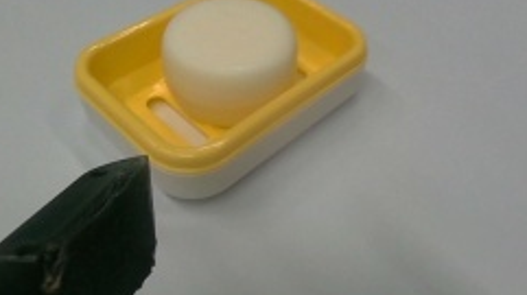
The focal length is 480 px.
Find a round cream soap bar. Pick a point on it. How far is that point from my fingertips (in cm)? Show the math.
Where the fingertips would meet: pixel (336, 189), depth ≈ 11.2 cm
Round cream soap bar: pixel (230, 40), depth ≈ 21.9 cm
Ahead = object depth − fingertip depth = 21.9 − 11.2 = 10.7 cm
Right of the fingertips ≈ -4.0 cm
Down from the fingertips ≈ -6.2 cm
Total distance = √(ahead² + right² + down²) = √(10.7² + (-4.0)² + (-6.2)²) = 13.0 cm
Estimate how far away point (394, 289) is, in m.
0.201
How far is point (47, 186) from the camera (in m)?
0.218
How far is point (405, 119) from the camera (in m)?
0.265
